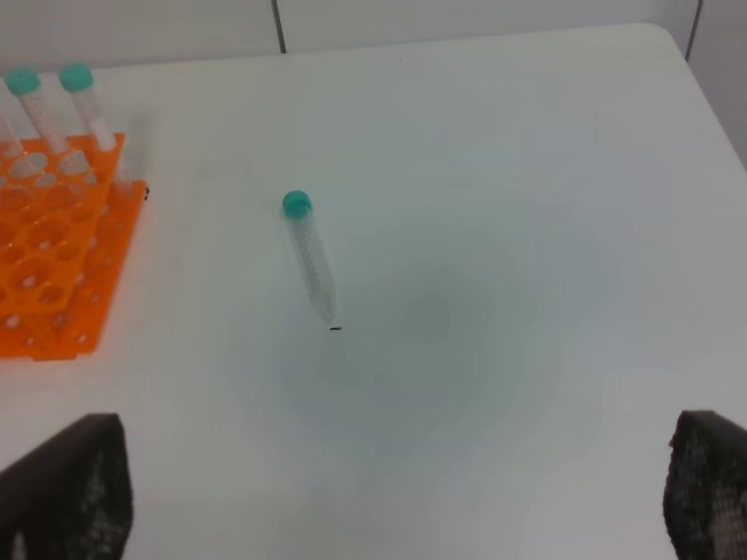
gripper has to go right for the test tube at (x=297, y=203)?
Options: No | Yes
No
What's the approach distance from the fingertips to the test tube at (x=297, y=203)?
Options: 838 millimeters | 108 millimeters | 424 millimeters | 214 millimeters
424 millimeters
